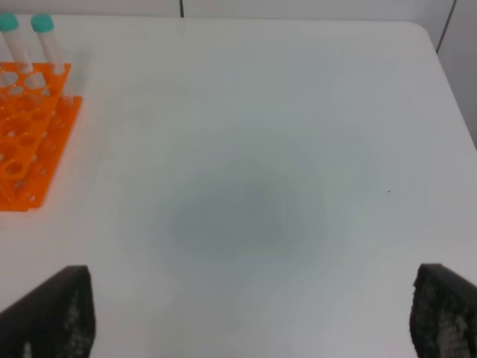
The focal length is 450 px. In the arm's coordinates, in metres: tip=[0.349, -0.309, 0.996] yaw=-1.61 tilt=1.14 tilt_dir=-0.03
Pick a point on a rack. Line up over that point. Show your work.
Rack: at (30, 127)
Where the gripper would land: below the image
Gap right in the image ≈ -0.196 m
Gap up in the image ≈ 0.279 m
Image right, in the arm's axes = (cos(yaw), sin(yaw)) = (cos(-1.61), sin(-1.61)) = (-0.039, -0.999)
Image up, in the arm's axes = (-sin(yaw), cos(yaw)) = (0.999, -0.039)
Move = gap right * image right + gap up * image up = -0.196 * (-0.039, -0.999) + 0.279 * (0.999, -0.039) = (0.286, 0.185) m
Target = tip + move = (0.349, -0.309) + (0.286, 0.185) = (0.635, -0.124) m
Distance to move = sqrt(0.286^2 + 0.185^2) = 0.341 m
Lined up already (within 0.02 m)? 0.341 >= 0.02, so no
